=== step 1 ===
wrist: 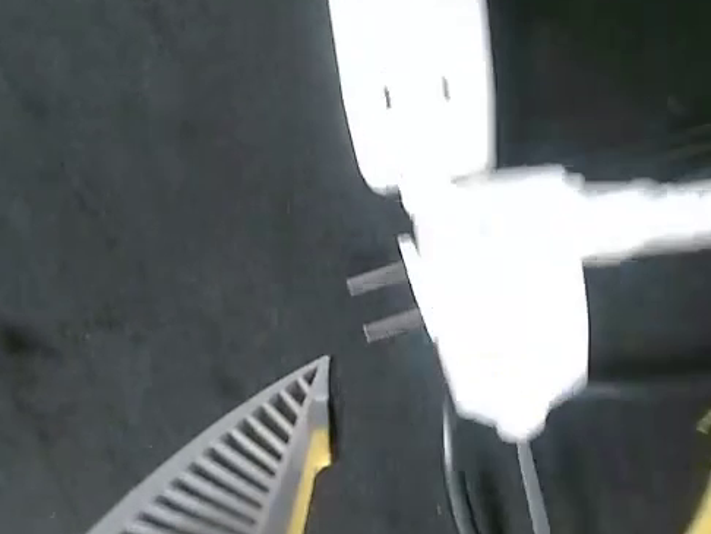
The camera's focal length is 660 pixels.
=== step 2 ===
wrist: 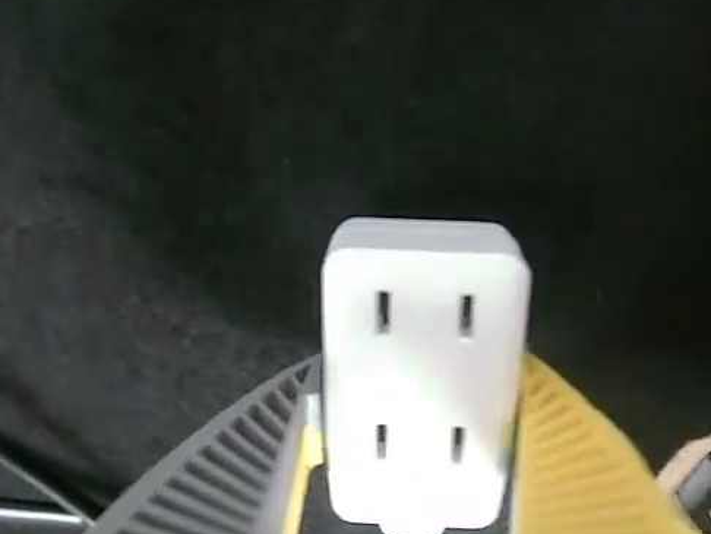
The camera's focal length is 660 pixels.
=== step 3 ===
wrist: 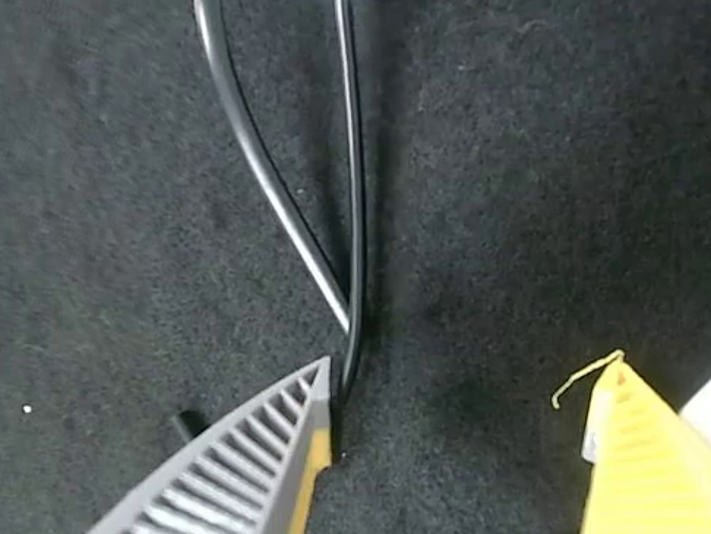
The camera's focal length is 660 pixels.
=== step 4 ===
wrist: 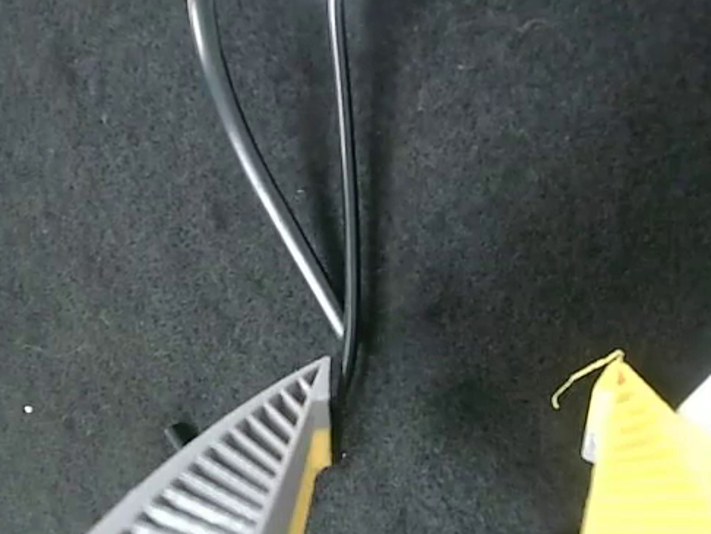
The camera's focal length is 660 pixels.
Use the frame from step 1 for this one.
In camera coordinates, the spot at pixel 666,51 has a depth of 6 in.
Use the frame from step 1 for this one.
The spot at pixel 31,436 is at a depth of 8 in.
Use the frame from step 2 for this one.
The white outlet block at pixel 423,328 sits 4 in from the camera.
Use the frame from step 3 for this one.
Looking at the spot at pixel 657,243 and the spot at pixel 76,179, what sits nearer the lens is the spot at pixel 657,243.
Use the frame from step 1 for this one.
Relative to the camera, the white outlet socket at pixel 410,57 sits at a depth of 6 in.
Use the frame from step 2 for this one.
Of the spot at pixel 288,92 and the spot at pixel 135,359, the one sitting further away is the spot at pixel 135,359.
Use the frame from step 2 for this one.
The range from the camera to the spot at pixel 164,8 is 4 in.
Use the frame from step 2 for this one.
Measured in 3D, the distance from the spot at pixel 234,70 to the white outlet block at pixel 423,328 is 2 in.
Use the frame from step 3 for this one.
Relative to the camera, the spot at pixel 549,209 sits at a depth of 5 in.
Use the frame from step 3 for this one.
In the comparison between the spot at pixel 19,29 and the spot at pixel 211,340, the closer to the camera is the spot at pixel 211,340.
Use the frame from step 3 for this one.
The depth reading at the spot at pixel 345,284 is 6 in.
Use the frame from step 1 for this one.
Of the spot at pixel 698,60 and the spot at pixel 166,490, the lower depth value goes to the spot at pixel 166,490.
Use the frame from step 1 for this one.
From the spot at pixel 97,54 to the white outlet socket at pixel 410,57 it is 3 in.
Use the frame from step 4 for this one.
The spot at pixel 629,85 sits 5 in from the camera.
